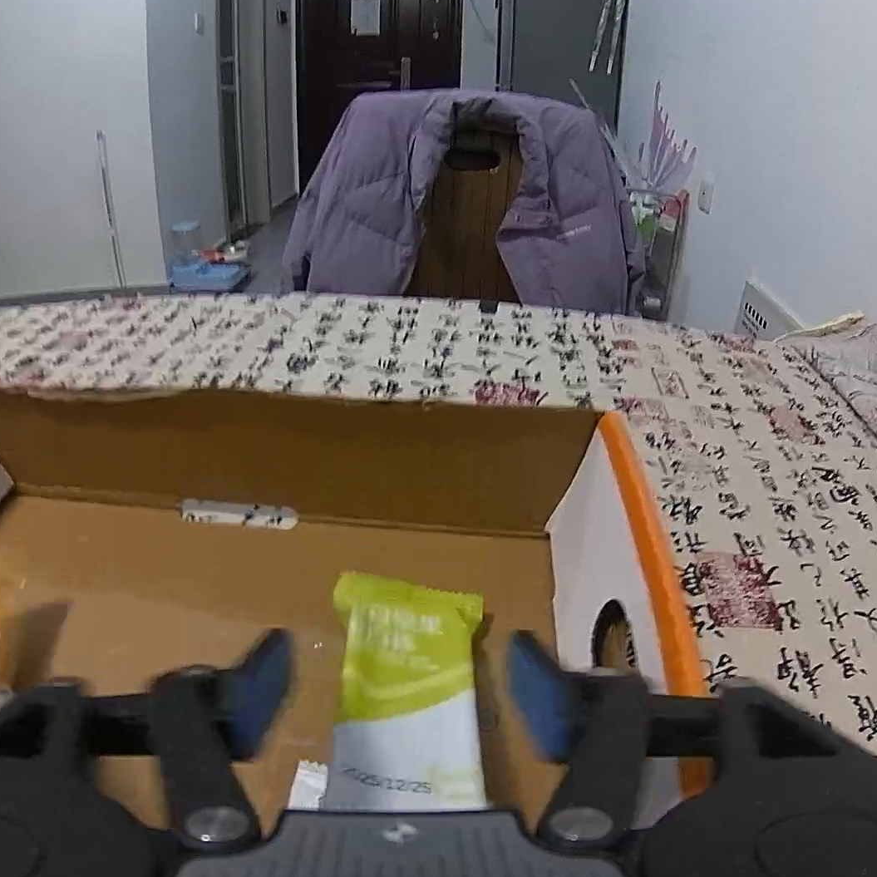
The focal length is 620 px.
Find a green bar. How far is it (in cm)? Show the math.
Position in the image: (409, 671)
Edges: (339, 691), (476, 694)
Apparent size = √((476 - 339)² + (694 - 691)²) = 137 px
Physical size ≈ 4.1 cm
Depth = focal length × physical size / apparent size = 620 × 4.1 / 137 = 18.6 cm
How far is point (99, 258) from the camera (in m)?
2.441
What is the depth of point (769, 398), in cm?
40.7
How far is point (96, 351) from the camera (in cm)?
44.8
